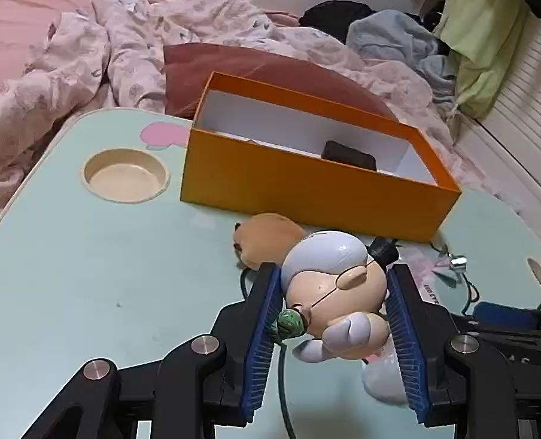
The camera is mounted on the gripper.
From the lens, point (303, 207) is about thirty centimetres away.
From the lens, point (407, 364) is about eight centimetres away.
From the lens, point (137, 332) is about twenty centimetres away.
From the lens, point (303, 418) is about eighteen centimetres away.
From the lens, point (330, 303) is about ten centimetres away.
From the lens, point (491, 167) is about ninety-one centimetres away.
